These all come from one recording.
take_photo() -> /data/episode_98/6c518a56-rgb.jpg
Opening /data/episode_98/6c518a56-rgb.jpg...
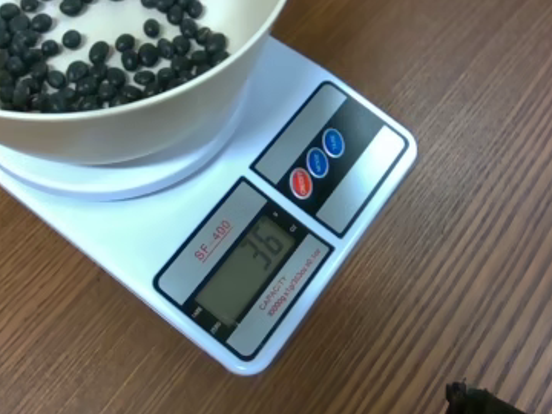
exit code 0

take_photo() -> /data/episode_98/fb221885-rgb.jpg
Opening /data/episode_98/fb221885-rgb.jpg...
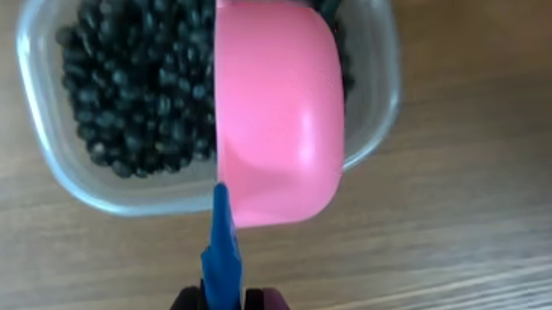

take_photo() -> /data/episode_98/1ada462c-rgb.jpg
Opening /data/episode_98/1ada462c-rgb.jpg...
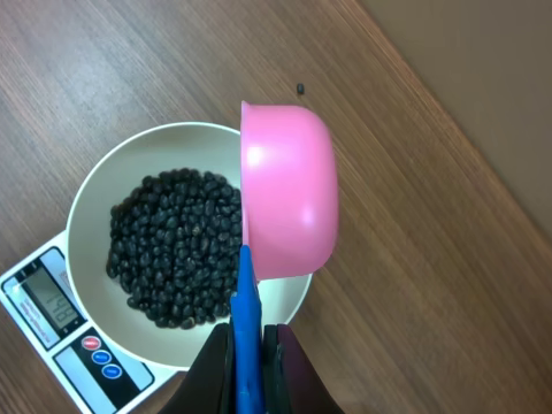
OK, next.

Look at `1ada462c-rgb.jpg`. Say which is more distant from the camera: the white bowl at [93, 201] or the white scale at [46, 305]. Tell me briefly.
Farther: the white scale
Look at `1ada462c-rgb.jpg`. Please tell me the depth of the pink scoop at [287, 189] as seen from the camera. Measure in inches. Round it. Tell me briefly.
Around 5 inches.
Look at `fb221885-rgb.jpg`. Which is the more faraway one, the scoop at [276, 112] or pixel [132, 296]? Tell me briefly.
I think pixel [132, 296].
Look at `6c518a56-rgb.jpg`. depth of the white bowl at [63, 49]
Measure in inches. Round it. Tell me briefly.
Maybe 9 inches.
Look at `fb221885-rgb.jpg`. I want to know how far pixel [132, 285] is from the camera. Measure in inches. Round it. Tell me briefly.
Depth: 12 inches.
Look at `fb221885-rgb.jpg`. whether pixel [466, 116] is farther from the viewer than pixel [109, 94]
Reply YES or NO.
YES.
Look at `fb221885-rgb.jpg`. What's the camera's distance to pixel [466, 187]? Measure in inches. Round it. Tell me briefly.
About 12 inches from the camera.
